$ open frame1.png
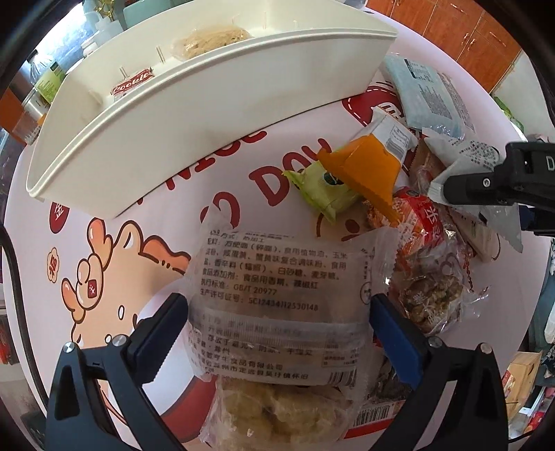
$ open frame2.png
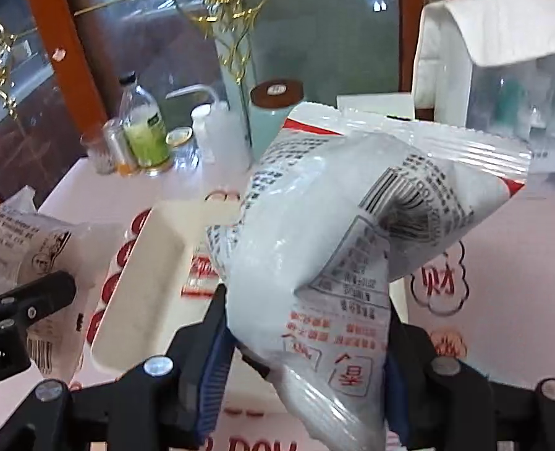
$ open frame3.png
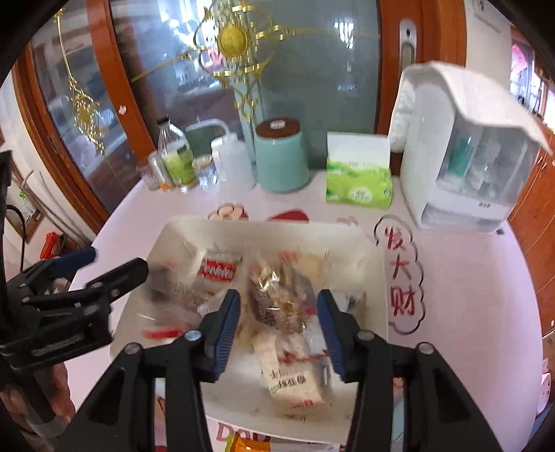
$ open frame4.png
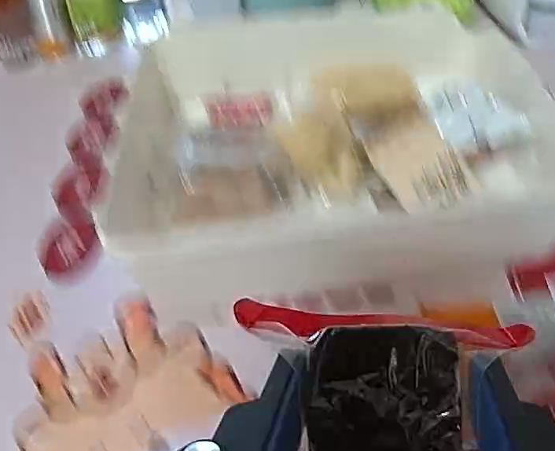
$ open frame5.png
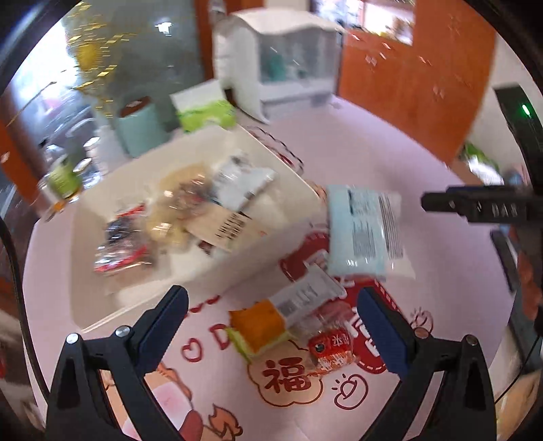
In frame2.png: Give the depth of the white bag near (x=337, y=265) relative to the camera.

~8.8 centimeters

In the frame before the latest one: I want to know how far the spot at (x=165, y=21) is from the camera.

~59.5 centimeters

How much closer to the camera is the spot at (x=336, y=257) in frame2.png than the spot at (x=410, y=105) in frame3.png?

18.4 centimeters

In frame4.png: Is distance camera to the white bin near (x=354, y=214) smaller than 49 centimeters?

yes

